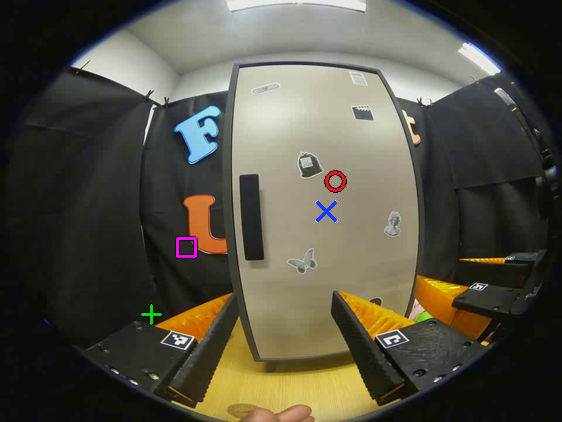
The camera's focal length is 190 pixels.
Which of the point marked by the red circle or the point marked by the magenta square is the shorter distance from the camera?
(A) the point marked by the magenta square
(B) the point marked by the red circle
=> (B)
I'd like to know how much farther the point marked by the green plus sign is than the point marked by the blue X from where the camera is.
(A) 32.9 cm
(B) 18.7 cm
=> (A)
